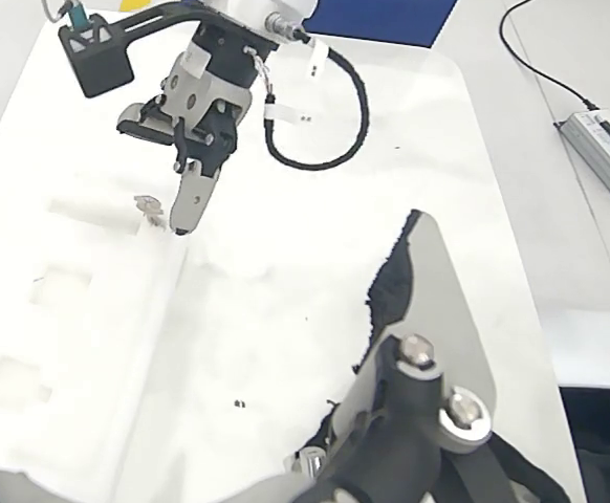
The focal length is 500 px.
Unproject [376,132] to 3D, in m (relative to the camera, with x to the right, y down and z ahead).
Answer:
(0.089, -0.149, 0.666)

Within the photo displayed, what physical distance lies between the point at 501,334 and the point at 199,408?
0.987ft

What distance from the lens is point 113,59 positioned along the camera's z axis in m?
0.28

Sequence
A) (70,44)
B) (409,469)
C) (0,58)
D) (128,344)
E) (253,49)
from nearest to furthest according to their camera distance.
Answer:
(409,469), (70,44), (253,49), (128,344), (0,58)

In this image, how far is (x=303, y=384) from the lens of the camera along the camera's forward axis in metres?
0.48

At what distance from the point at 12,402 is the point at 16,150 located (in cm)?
26.4

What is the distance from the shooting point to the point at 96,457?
36.0cm

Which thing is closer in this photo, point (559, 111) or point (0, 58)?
point (0, 58)

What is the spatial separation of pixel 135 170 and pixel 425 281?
437 millimetres

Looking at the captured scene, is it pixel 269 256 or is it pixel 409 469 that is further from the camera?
pixel 269 256

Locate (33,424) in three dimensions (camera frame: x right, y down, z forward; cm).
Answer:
(-20.3, 13.8, 36.1)

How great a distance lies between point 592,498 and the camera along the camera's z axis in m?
0.88

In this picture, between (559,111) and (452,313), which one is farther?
(559,111)

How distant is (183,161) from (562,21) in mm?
2149

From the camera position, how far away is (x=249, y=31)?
0.32 meters

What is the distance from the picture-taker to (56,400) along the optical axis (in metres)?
0.37

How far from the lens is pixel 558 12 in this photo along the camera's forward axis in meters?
2.11

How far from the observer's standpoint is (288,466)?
437 mm

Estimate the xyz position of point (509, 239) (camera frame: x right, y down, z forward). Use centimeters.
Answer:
(21.5, -1.6, 62.7)

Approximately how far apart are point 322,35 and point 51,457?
0.65 metres

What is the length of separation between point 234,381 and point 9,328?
0.664 feet

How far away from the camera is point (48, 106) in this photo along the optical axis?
55.7 cm

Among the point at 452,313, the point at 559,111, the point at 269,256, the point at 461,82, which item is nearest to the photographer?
the point at 452,313
